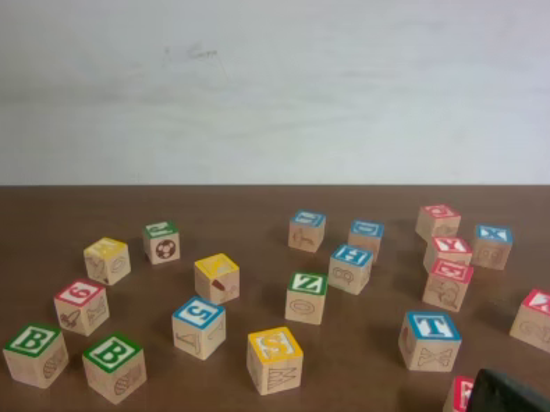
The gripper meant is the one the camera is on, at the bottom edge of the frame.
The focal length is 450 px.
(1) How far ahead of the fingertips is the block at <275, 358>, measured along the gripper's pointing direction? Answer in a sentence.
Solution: The forward distance from the fingertips along the gripper's pointing direction to the block at <275, 358> is 6.5 inches.
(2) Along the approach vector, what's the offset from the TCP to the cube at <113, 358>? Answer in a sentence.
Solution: The cube at <113, 358> lies ahead of the gripper tips, along the gripper axis, by 6.6 inches.
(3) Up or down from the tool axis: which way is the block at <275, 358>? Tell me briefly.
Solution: Shift down.
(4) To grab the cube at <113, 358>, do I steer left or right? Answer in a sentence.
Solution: To bring the tool in line with the cube at <113, 358>, nudge it left.
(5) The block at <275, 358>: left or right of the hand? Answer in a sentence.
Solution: To center on the block at <275, 358>, the arm must translate right.
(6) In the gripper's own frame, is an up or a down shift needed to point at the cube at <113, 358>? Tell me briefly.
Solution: It's down in the gripper's frame.
